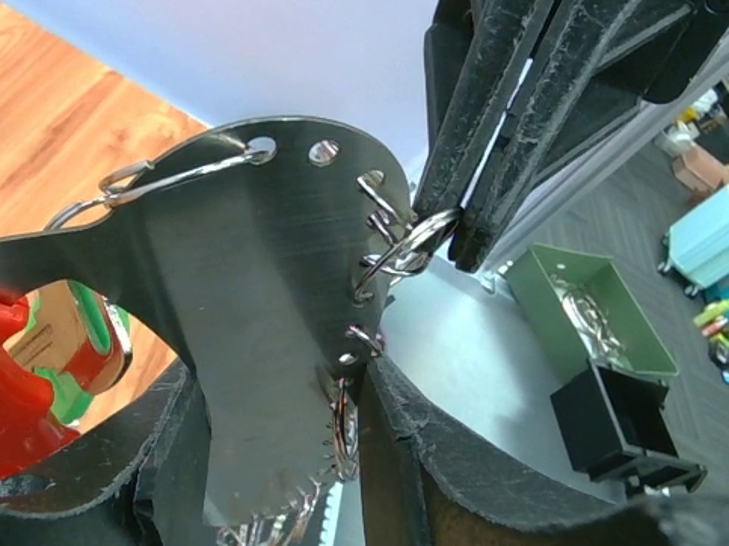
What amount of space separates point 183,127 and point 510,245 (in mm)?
463

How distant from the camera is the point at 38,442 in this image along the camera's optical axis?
11.4cm

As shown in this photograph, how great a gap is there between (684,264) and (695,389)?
0.88m

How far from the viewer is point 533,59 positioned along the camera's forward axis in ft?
0.35

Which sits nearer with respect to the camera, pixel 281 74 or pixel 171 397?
pixel 171 397

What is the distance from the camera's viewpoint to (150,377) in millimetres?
533

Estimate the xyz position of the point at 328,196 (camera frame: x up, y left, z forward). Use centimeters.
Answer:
(1.3, 0.6, 11.0)

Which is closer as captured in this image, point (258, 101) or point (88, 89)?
point (88, 89)

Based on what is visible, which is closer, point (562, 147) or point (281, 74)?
point (562, 147)

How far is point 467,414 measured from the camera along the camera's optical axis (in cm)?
74.2

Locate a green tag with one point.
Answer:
(67, 398)

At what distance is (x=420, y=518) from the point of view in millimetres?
78

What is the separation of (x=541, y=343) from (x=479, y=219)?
2.734 feet

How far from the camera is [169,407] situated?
0.324ft

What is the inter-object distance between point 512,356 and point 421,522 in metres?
0.81

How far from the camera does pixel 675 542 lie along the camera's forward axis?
0.116 feet

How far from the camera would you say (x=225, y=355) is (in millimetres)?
125

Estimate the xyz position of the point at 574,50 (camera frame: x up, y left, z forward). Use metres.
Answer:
(0.034, -0.032, 0.105)
